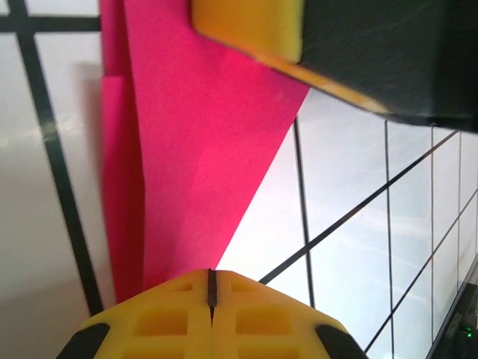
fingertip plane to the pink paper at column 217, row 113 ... 1.6 inches.
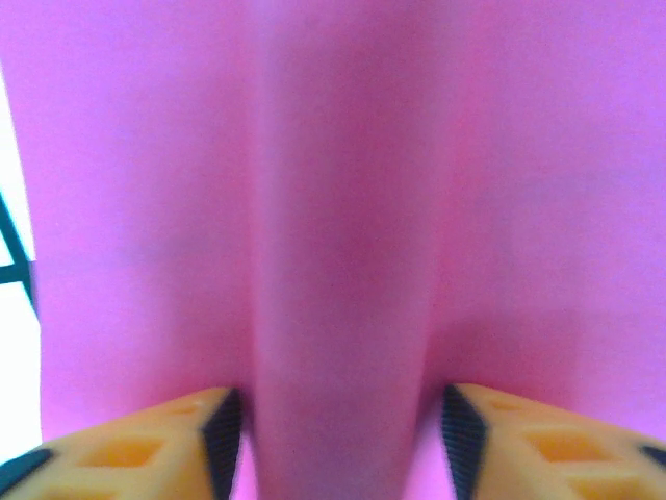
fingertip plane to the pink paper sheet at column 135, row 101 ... 0.3 inches.
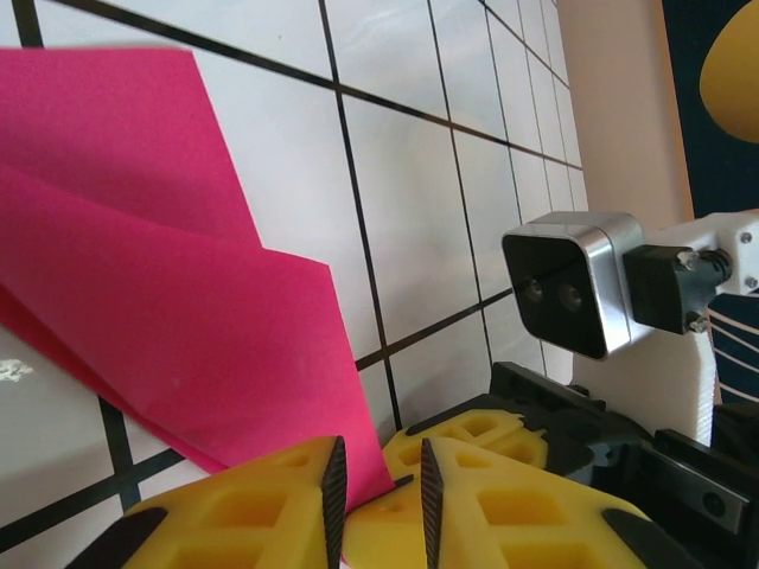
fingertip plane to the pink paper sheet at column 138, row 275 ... 0.8 inches.
